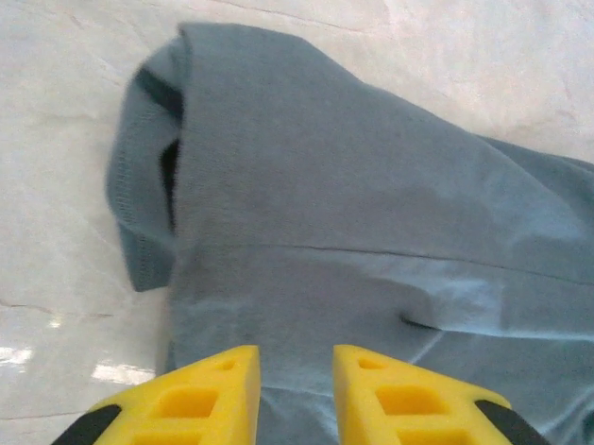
Give me the depth of the spot at 279,419. Use centimeters.
19.2 centimeters
Camera-to-spot at 430,403 range? Use centimeters.
6.9 centimeters
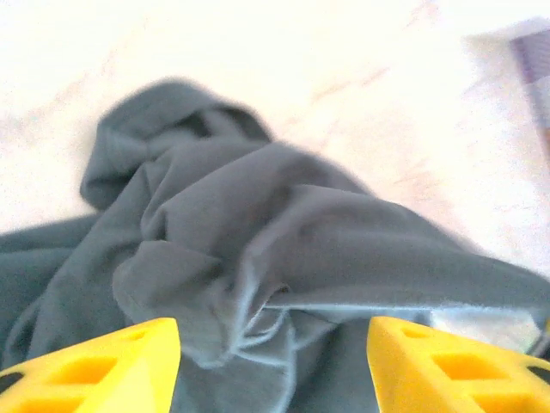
Give me the depth of the spot at 391,350. Use centimeters.
7.7 centimeters
Camera-to-spot at 101,151 range? Use centimeters.
19.1 centimeters
